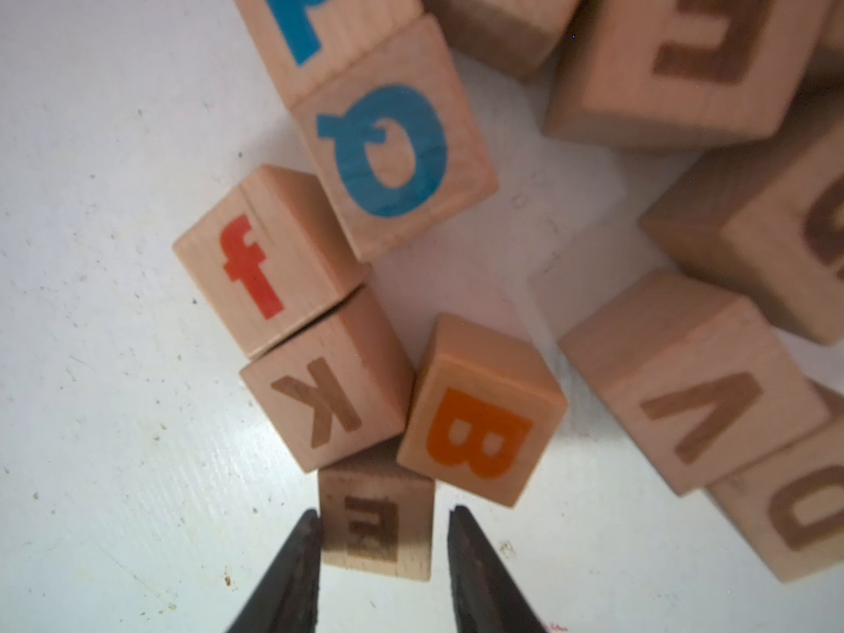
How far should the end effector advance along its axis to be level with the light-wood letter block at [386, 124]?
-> 1.2 centimeters
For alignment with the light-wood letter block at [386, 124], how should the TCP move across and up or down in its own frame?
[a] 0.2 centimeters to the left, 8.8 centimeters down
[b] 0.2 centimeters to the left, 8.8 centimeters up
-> b
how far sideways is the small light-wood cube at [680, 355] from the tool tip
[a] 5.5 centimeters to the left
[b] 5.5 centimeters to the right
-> b
